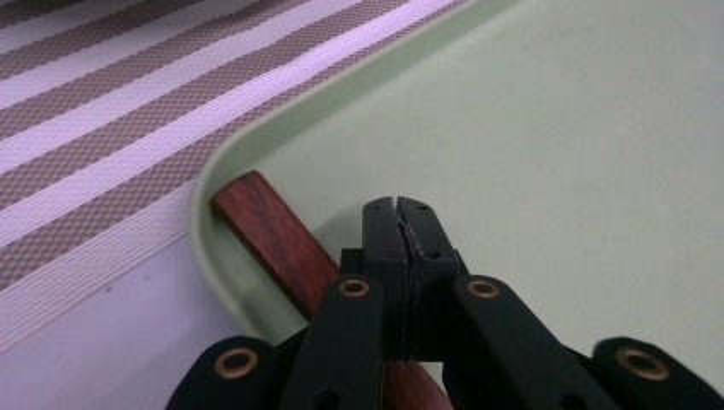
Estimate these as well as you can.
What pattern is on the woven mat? It has alternating light and darker stripes.
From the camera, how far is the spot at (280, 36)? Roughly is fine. 15 cm.
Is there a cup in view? No, there is no cup in view.
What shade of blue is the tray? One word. Green.
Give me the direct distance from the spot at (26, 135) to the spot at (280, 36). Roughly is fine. 9 cm.
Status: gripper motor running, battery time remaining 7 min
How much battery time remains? 7 minutes.
